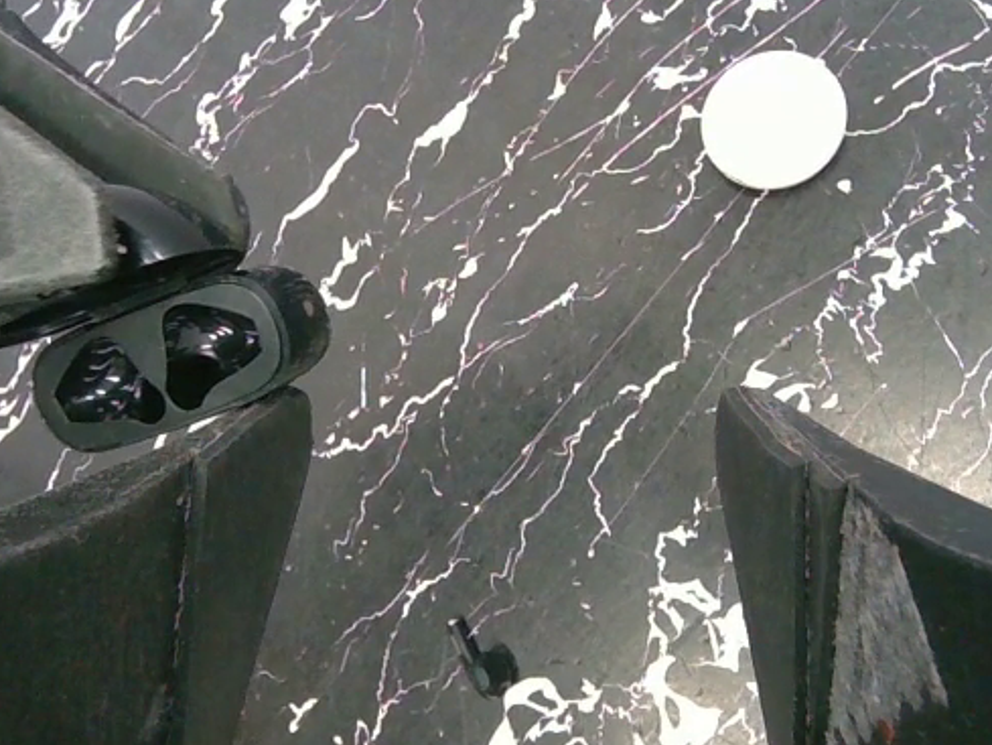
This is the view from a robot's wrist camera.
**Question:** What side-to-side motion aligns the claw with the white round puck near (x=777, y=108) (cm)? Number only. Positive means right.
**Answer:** 8.7

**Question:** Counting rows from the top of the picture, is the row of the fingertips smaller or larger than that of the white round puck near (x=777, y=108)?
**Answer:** Larger

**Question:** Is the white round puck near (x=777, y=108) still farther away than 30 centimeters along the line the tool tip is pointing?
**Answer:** No

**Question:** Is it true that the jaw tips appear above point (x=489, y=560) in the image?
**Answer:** Yes

